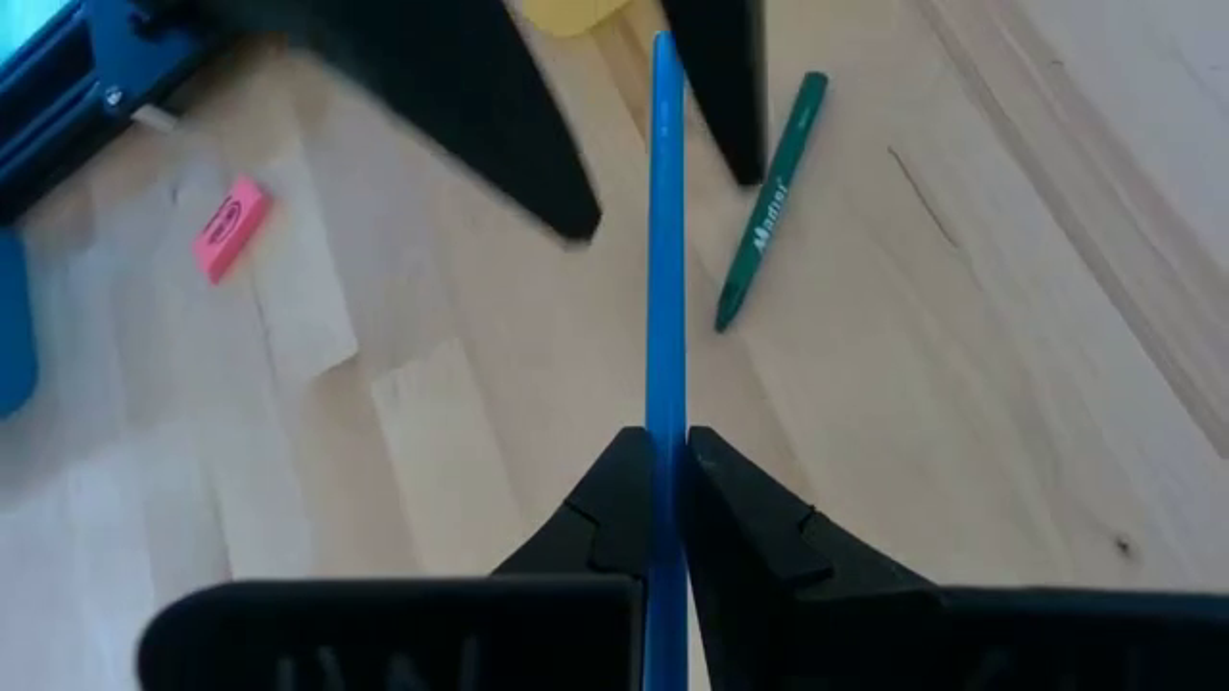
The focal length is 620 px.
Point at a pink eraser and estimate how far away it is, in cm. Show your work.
Pixel: (237, 219)
Edge pixels: (201, 270), (258, 187)
Apparent size = sqrt((258 - 201)^2 + (270 - 187)^2) = 101 px
Physical size: about 4.7 cm
Depth = focal length * physical size / apparent size = 620 * 4.7 / 101 = 28.9 cm
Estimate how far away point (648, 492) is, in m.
0.08
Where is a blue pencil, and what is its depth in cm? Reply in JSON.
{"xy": [667, 281], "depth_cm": 11.9}
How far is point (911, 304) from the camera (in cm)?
18.3
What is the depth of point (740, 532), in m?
0.07
